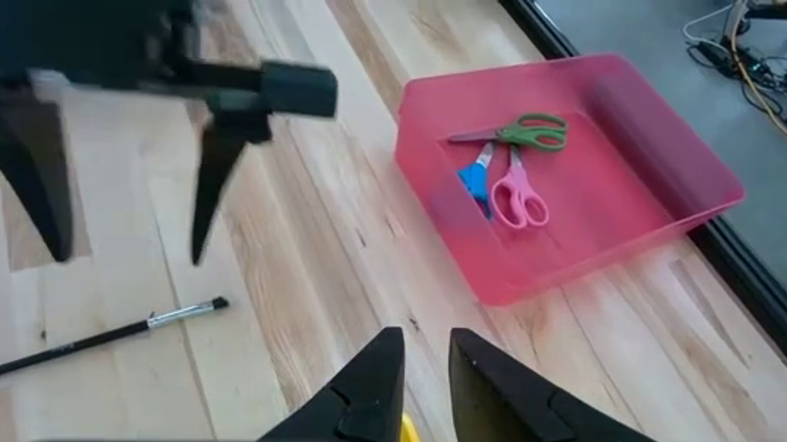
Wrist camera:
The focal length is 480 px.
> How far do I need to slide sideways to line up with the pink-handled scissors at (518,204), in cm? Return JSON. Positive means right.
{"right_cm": 10.5}
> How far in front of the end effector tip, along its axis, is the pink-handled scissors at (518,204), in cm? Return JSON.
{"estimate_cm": 30.6}
